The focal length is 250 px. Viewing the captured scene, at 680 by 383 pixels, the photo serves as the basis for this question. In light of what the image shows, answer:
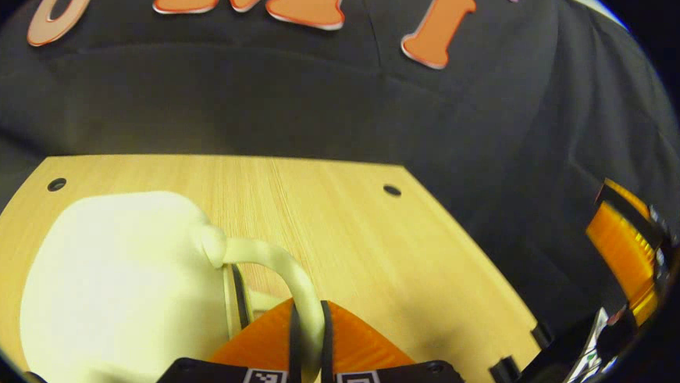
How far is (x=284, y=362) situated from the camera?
0.07m

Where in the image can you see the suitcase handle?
[275, 262]

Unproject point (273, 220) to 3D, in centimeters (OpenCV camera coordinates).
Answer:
(-13.9, 6.8, 50.7)

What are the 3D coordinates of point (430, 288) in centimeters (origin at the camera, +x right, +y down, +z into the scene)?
(18.7, 21.7, 44.8)

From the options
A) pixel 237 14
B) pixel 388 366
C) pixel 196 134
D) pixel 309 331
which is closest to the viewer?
pixel 388 366

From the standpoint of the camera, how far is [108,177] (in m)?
0.42

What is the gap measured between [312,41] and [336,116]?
0.24m

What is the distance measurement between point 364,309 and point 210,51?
0.65m

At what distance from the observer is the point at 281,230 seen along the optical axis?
487 mm

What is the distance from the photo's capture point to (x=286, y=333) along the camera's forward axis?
0.10m

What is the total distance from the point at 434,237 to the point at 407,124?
39.8 cm

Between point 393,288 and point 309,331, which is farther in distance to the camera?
point 393,288

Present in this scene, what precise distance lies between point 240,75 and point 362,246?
505 mm

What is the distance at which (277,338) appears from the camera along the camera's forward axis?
93mm

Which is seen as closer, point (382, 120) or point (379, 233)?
point (379, 233)

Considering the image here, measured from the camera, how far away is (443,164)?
887 millimetres

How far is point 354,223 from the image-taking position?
564mm

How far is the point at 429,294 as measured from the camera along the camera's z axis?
0.43 m

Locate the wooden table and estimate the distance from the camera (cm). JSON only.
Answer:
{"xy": [361, 222], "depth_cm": 57.5}
